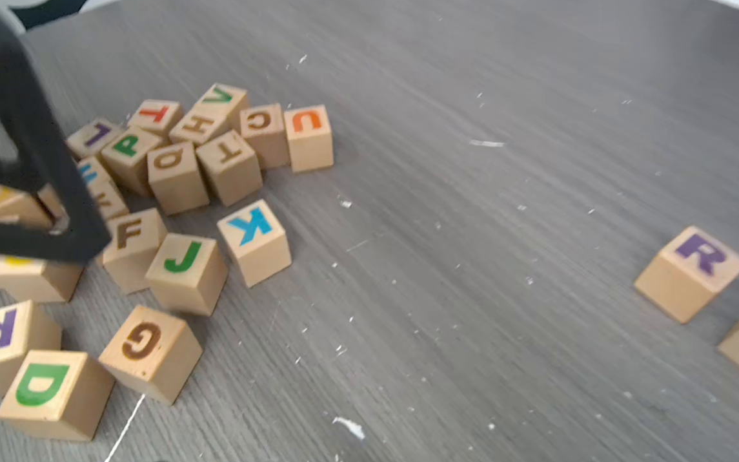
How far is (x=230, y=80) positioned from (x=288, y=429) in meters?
0.29

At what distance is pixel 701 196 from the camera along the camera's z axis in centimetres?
28.8

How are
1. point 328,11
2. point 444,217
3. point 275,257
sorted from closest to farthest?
point 275,257
point 444,217
point 328,11

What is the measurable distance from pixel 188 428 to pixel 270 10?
0.41 meters

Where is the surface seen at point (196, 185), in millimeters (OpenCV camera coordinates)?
(-111, -27, 272)

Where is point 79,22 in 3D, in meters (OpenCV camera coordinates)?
(-0.316, -0.211, 0.460)

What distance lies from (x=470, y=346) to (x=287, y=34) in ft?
1.11

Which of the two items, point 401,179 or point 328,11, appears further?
point 328,11

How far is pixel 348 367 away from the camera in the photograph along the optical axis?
0.719 ft

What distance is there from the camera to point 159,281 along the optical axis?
21.8 cm

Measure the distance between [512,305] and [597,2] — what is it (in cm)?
37.3

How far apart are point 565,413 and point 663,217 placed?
0.478 feet

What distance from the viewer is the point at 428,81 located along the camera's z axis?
0.37 metres

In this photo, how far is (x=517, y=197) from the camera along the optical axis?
0.947 ft

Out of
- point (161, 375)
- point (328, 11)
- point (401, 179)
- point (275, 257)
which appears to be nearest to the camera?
point (161, 375)

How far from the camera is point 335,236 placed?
270 millimetres

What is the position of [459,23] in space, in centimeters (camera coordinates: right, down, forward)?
(8.8, -19.1, 43.6)

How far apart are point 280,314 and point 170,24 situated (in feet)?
1.19

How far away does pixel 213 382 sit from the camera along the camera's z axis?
215 millimetres

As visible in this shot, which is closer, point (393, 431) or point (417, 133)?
point (393, 431)

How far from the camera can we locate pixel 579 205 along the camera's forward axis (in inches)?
11.18

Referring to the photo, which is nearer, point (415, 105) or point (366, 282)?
point (366, 282)

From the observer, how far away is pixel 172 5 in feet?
1.57
